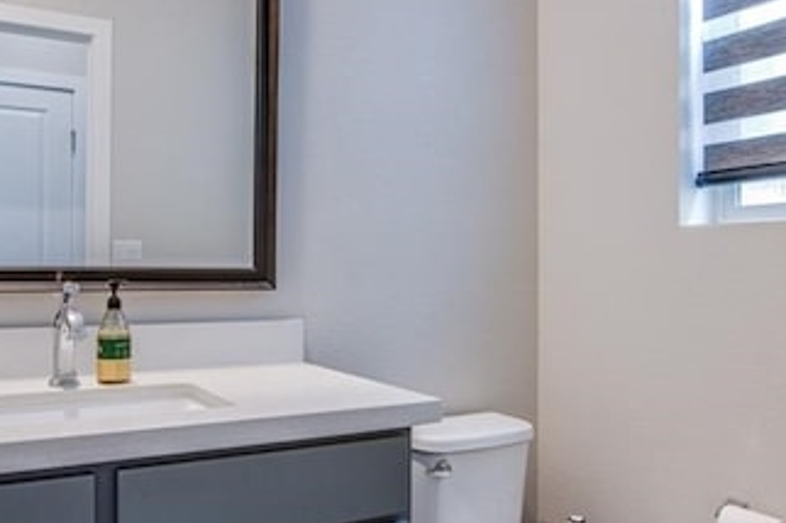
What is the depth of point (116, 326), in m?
1.449
